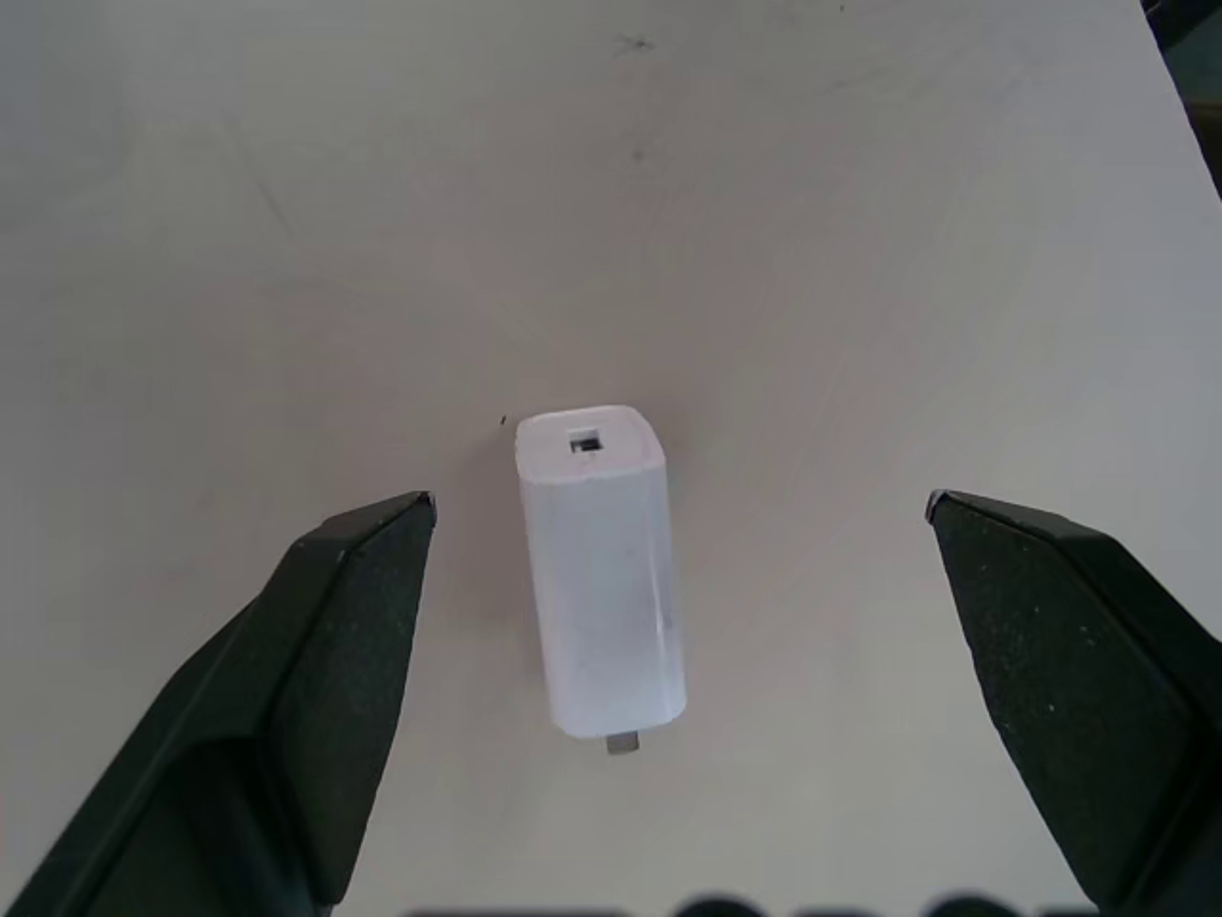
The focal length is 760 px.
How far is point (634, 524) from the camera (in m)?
0.11
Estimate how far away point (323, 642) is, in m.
0.07
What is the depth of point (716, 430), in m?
0.14
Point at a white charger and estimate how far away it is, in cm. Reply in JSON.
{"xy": [594, 572], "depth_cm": 11.5}
